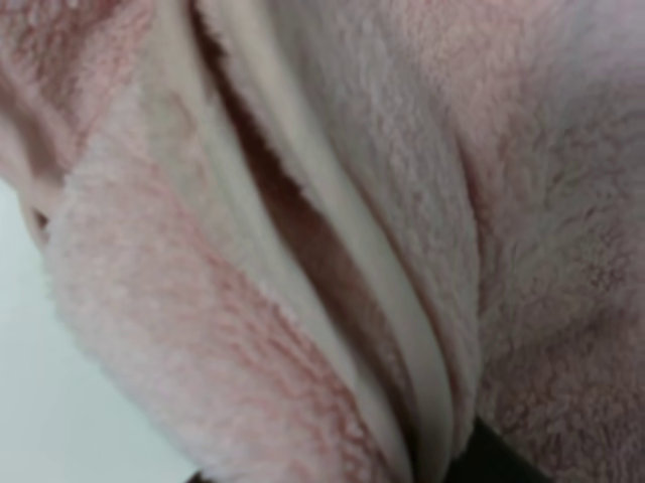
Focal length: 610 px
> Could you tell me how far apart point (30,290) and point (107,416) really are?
Close to 3.8 centimetres.
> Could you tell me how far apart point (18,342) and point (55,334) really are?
Close to 0.9 centimetres.
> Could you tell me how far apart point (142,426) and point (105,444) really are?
Close to 1.0 centimetres.
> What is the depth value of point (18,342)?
That's 15.3 centimetres.
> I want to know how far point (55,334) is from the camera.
Its depth is about 15.6 centimetres.
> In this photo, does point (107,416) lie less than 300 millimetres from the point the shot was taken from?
Yep
